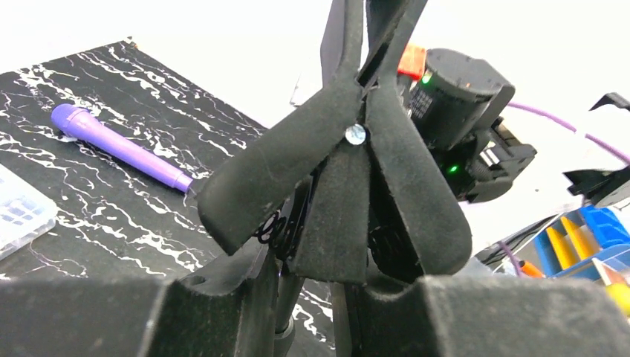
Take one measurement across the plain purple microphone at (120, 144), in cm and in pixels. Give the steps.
True size: about 23.2 cm
Edges: (53, 110), (191, 180)
Apparent size = sqrt((191 - 53)^2 + (180 - 110)^2) = 155 px
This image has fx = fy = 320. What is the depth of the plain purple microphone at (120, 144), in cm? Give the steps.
Depth = focal length * true size / apparent size = 320 * 23.2 / 155 = 47.9 cm
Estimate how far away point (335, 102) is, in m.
0.071
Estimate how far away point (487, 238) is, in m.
0.460
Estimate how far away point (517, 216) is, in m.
0.441
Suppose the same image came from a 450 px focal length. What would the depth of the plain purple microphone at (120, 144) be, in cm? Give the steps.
Depth = focal length * true size / apparent size = 450 * 23.2 / 155 = 67.4 cm
